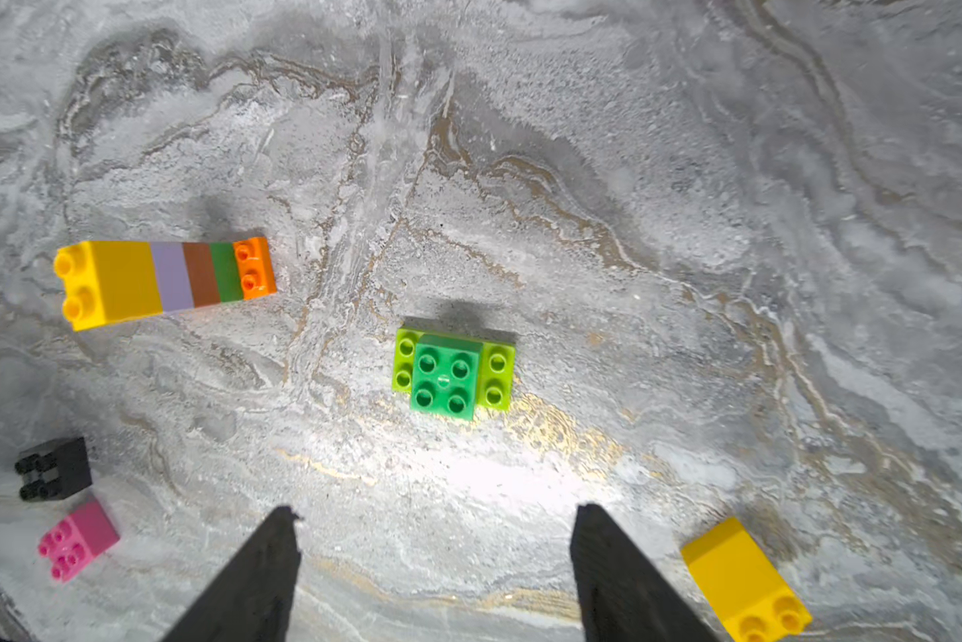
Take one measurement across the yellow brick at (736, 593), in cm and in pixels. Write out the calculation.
Physical size ≈ 3.1 cm
Edge pixels: (714, 611), (773, 566)
Apparent size = √((773 - 714)² + (611 - 566)²) = 74 px
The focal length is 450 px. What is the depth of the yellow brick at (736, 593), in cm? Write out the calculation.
Depth = focal length · physical size / apparent size = 450 · 3.1 / 74 = 18.9 cm
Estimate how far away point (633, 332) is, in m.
0.224
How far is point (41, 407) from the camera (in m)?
0.307
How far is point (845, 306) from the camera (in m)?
0.204
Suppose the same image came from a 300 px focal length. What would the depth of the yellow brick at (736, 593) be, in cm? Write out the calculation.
Depth = focal length · physical size / apparent size = 300 · 3.1 / 74 = 12.6 cm
